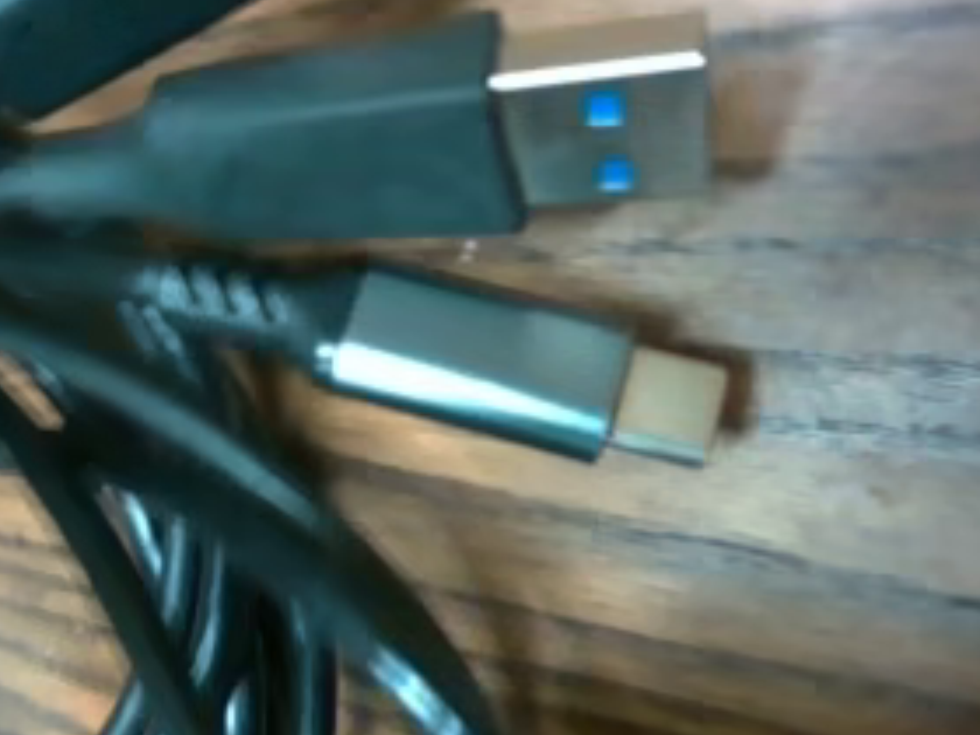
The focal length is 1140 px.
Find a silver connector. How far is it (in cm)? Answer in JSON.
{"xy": [596, 82], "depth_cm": 6.8}
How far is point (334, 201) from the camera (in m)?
0.079
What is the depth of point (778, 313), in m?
0.086
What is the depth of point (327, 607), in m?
0.092
